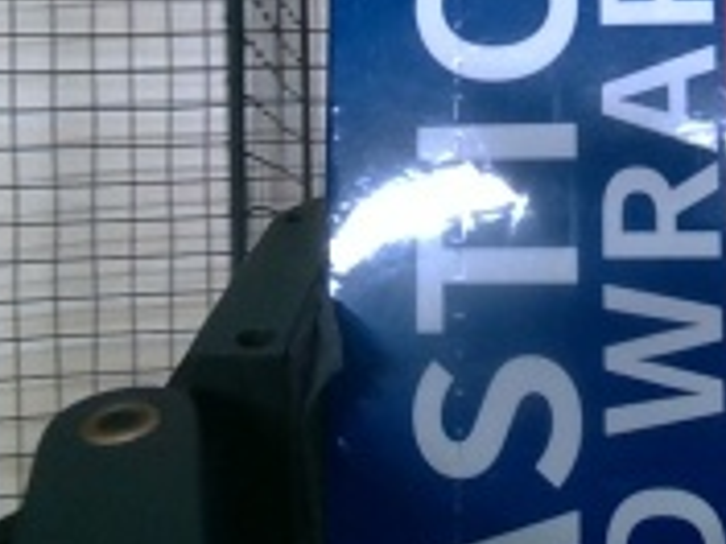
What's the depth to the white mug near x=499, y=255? not in view
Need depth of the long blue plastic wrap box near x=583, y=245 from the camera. 7.8cm
